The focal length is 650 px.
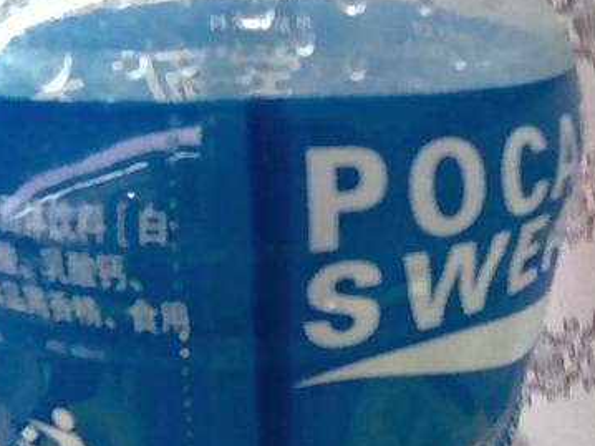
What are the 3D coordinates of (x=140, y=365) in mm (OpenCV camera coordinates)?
(-13, 12, 53)

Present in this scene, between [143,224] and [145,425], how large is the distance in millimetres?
17

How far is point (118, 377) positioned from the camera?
0.175 ft

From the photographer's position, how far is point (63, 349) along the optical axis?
2.13 inches

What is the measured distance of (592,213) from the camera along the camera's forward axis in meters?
0.56

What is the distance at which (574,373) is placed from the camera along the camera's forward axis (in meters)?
0.59

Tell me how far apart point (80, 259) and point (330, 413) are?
0.02m

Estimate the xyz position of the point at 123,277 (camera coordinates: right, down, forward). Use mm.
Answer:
(-14, 4, 52)

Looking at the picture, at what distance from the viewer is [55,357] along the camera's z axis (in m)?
0.05

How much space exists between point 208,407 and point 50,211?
21 mm

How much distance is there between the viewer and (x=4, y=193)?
0.05 metres

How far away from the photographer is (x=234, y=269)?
51 millimetres

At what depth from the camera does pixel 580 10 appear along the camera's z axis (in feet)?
1.75

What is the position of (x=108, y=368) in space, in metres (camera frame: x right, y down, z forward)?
(-0.016, 0.012, 0.053)

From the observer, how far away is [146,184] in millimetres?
51
